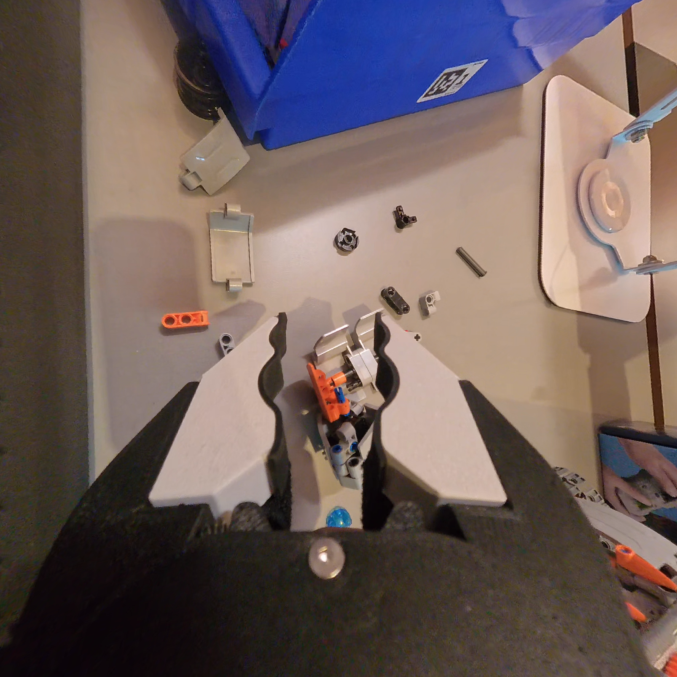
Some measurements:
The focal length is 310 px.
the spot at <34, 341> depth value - 5.1 in.
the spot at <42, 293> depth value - 5.3 in.
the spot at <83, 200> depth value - 6.2 in.
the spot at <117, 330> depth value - 6.3 in.
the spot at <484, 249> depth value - 10.4 in.
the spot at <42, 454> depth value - 5.1 in.
